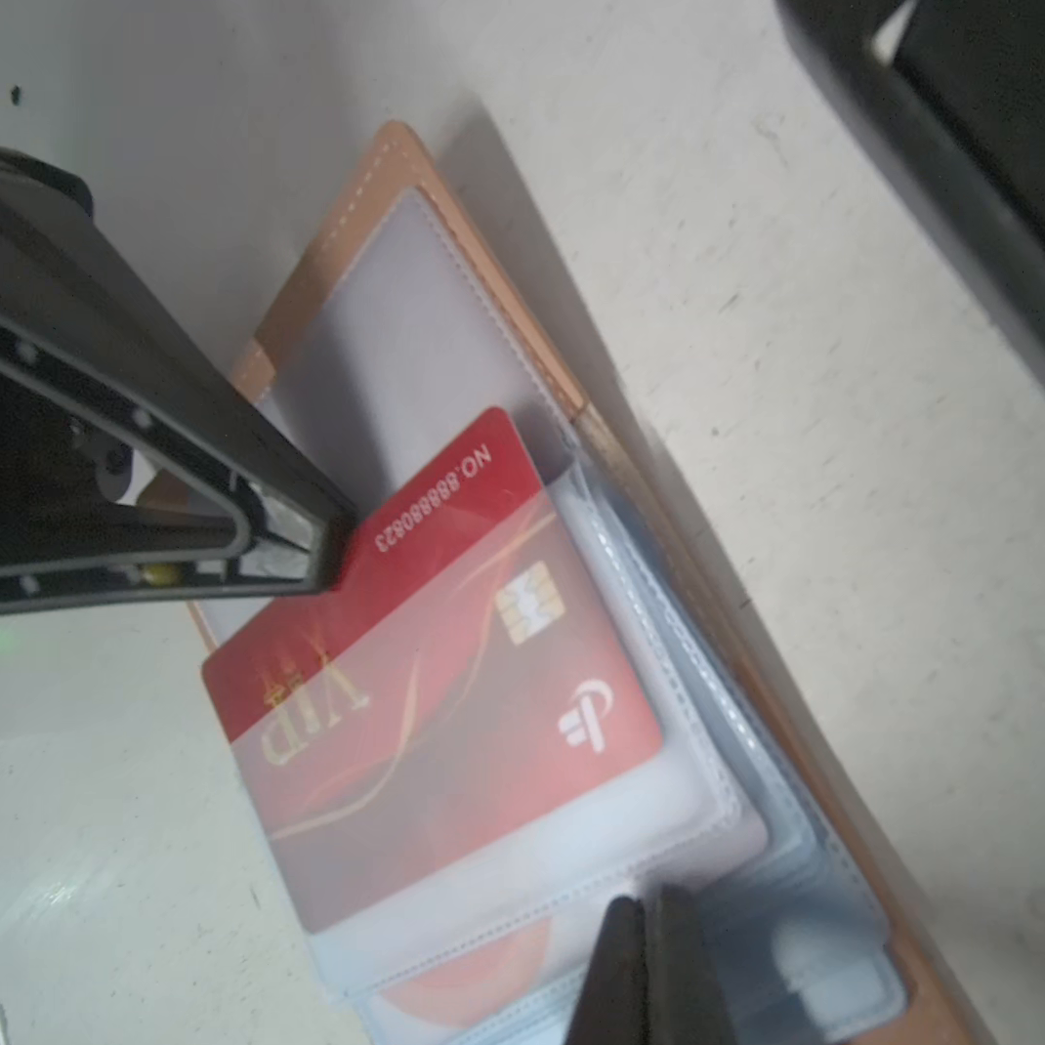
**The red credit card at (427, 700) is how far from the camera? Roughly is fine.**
About 11 cm from the camera.

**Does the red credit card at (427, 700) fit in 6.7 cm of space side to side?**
yes

